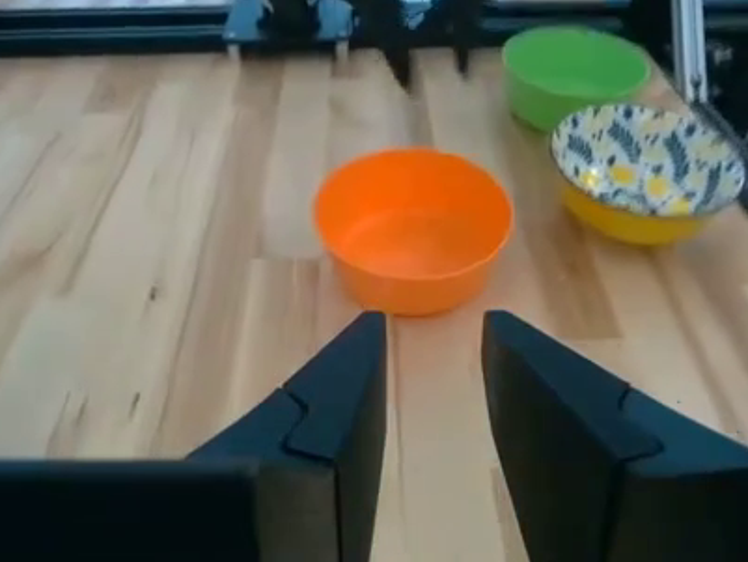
Query: how much do we shift the wrist sideways to center the fingers on the floral mini bowl at 650,165
a) 0.180 m right
b) 0.180 m left
Result: a
Query: how far ahead along the gripper direction is the plain orange mini bowl at 413,210
a) 0.074 m
b) 0.150 m
c) 0.617 m
d) 0.305 m
Result: d
